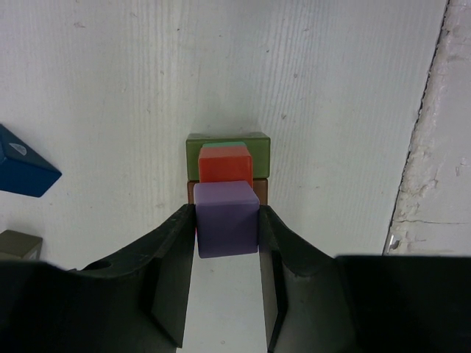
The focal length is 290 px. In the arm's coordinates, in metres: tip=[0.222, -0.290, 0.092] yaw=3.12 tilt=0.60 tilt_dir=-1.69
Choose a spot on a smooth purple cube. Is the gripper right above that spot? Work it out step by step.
Smooth purple cube: at (227, 229)
Where the gripper would land: (224, 226)
Error right in the picture ≈ 0.001 m
Error up in the picture ≈ 0.001 m
Picture right, in the arm's axes = (cos(yaw), sin(yaw)) = (cos(3.12), sin(3.12)) = (-1.000, 0.022)
Picture up, in the arm's axes = (-sin(yaw), cos(yaw)) = (-0.022, -1.000)
Move = error right · picture right + error up · picture up = 0.001 · (-1.000, 0.022) + 0.001 · (-0.022, -1.000) = (-0.001, -0.001) m
New position = tip + move = (0.222, -0.290) + (-0.001, -0.001) = (0.221, -0.291) m
Distance to move = √((-0.001)² + (-0.001)²) = 0.001 m
Lined up (within 0.02 m)? 0.001 < 0.02, so yes
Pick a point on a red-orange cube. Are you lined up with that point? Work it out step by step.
Red-orange cube: at (226, 163)
Where the gripper would land: (224, 226)
Error right in the picture ≈ 0.001 m
Error up in the picture ≈ 0.029 m
Picture right, in the arm's axes = (cos(yaw), sin(yaw)) = (cos(3.12), sin(3.12)) = (-1.000, 0.022)
Picture up, in the arm's axes = (-sin(yaw), cos(yaw)) = (-0.022, -1.000)
Move = error right · picture right + error up · picture up = 0.001 · (-1.000, 0.022) + 0.029 · (-0.022, -1.000) = (-0.002, -0.029) m
New position = tip + move = (0.222, -0.290) + (-0.002, -0.029) = (0.220, -0.319) m
Distance to move = √((-0.002)² + (-0.029)²) = 0.029 m
Lined up (within 0.02 m)? 0.029 ≥ 0.02, so no
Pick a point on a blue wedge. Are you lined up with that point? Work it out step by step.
Blue wedge: at (22, 170)
Where the gripper would land: (224, 226)
Error right in the picture ≈ -0.143 m
Error up in the picture ≈ 0.015 m
Picture right, in the arm's axes = (cos(yaw), sin(yaw)) = (cos(3.12), sin(3.12)) = (-1.000, 0.022)
Picture up, in the arm's axes = (-sin(yaw), cos(yaw)) = (-0.022, -1.000)
Move = error right · picture right + error up · picture up = -0.143 · (-1.000, 0.022) + 0.015 · (-0.022, -1.000) = (0.143, -0.018) m
New position = tip + move = (0.222, -0.290) + (0.143, -0.018) = (0.365, -0.308) m
Distance to move = √(0.143² + (-0.018)²) = 0.144 m
Lined up (within 0.02 m)? 0.144 ≥ 0.02, so no
